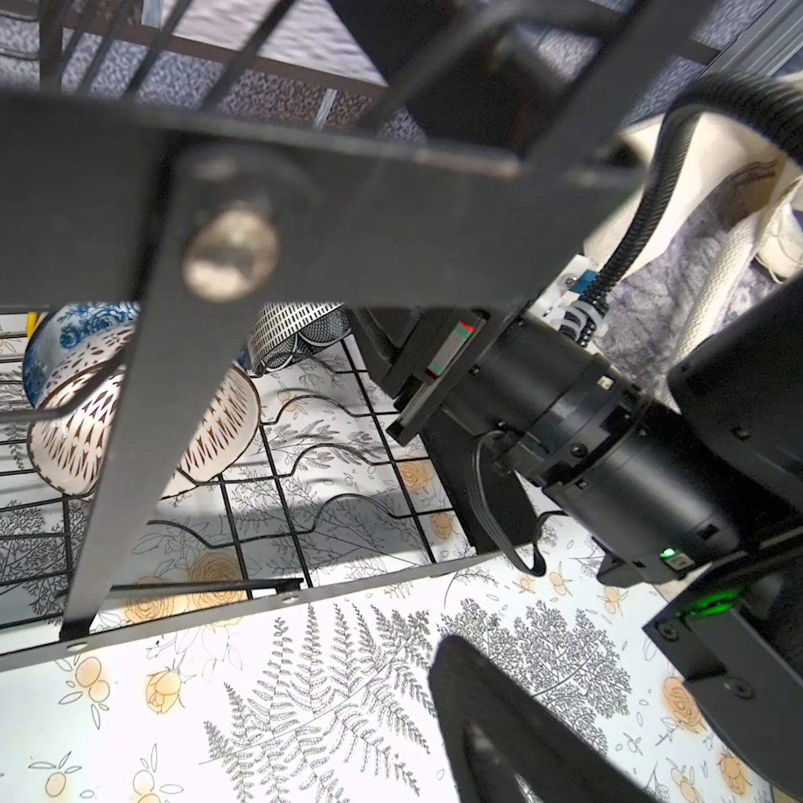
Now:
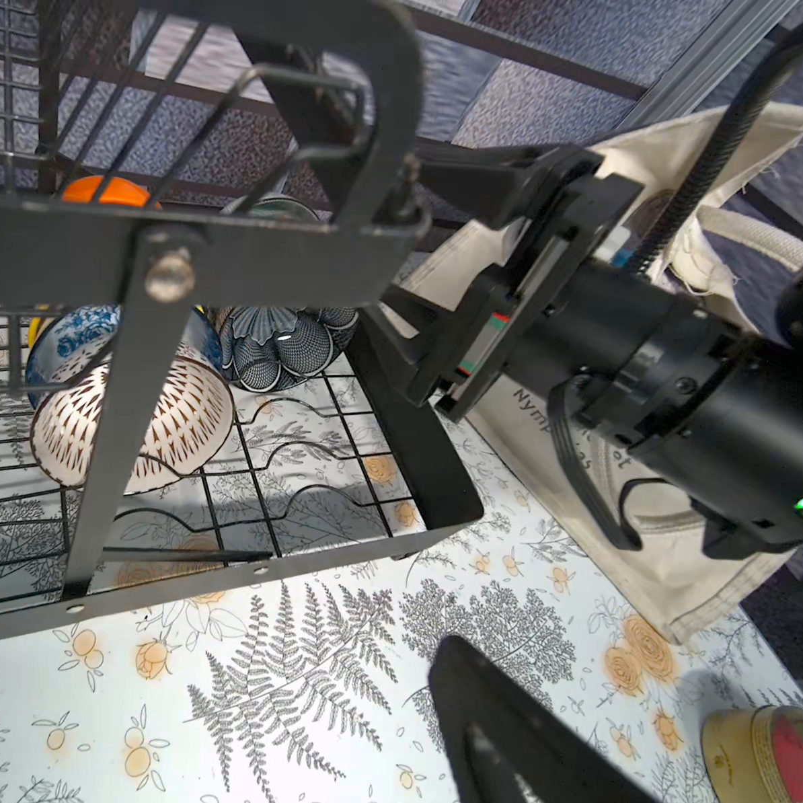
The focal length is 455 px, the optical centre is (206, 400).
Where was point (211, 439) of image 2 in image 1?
[232, 443]
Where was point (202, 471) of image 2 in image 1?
[221, 477]
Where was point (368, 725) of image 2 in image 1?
[405, 767]
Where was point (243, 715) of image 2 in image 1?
[266, 756]
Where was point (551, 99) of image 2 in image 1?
hidden
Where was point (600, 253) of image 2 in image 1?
moved
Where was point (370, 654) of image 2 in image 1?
[405, 685]
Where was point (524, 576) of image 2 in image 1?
[573, 595]
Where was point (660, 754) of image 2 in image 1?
[727, 799]
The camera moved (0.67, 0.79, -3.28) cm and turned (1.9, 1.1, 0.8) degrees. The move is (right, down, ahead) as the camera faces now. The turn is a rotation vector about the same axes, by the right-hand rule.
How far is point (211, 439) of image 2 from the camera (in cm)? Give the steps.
Match in image 1: (232, 443)
Lens distortion: small
With the camera's turn undone = (232, 443) rotated by (-1.9, -1.1, -0.8) degrees = (224, 458)
Shift in y = 458 − 439 = 19 px
Pixels from centre = 458 − 400 = 58 px
Depth = (focal length × move down − pixels from centre × move ahead) ÷ shift = (455 × 0.79 − 58 × (-3.28)) ÷ 19 = (359.45 − (-190.24)) ÷ 19 = 549.69 ÷ 19 = 28.9 cm
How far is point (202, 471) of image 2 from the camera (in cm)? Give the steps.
Match in image 1: (221, 477)
Lens distortion: small
With the camera's turn undone = (221, 477) rotated by (-1.9, -1.1, -0.8) degrees = (214, 492)
Shift in y = 492 − 471 = 21 px
Pixels from centre = 492 − 400 = 92 px
Depth = (focal length × move down − pixels from centre × move ahead) ÷ shift = (455 × 0.79 − 92 × (-3.28)) ÷ 21 = (359.45 − (-301.76)) ÷ 21 = 661.21 ÷ 21 = 31.5 cm
